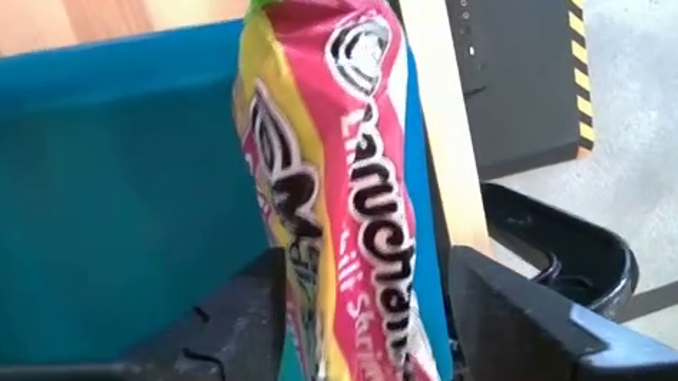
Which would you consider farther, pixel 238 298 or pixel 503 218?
pixel 503 218

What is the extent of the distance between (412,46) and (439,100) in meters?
0.02

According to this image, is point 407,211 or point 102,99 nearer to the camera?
point 407,211

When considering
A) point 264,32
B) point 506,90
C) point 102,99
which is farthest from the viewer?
point 506,90

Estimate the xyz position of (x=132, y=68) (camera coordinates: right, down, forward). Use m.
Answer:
(-0.075, -0.045, 0.167)

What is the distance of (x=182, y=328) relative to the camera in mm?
67

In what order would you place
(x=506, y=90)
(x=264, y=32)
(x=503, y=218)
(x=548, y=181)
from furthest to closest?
(x=548, y=181) > (x=506, y=90) > (x=503, y=218) > (x=264, y=32)

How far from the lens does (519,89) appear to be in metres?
1.04

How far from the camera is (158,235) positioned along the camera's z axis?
0.614ft

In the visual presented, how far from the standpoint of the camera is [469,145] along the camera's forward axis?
195 mm

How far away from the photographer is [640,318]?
129.3 centimetres

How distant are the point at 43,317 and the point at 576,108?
3.791ft

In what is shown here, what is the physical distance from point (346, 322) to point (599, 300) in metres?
0.13

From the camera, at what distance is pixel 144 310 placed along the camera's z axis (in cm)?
19.1

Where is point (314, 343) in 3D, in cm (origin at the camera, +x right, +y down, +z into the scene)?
(-0.5, 2.9, 8.8)

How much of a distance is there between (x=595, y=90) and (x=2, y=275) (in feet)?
4.13

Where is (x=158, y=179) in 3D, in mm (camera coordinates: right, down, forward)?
(-72, -4, 183)

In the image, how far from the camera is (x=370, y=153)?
80 millimetres

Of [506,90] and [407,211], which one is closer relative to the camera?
[407,211]

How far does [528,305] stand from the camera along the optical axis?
76 mm

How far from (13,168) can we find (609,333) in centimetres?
19.6

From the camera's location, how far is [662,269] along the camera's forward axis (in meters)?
1.28

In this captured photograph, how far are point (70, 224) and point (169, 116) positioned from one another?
5.9cm
